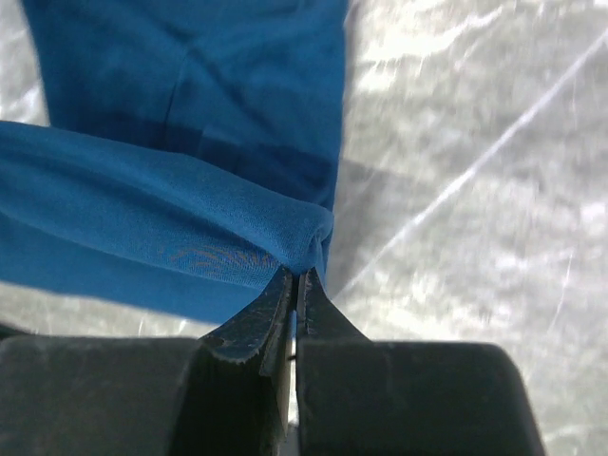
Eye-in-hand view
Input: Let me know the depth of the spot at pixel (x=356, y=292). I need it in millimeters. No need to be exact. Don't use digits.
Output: two hundred seventy-four millimetres
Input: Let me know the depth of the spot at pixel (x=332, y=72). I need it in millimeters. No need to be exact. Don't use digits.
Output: one hundred ninety-eight millimetres
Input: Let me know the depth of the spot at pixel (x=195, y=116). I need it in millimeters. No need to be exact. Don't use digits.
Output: two hundred twenty-three millimetres
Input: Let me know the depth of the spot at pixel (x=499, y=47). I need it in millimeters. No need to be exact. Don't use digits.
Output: one hundred eighty-two millimetres
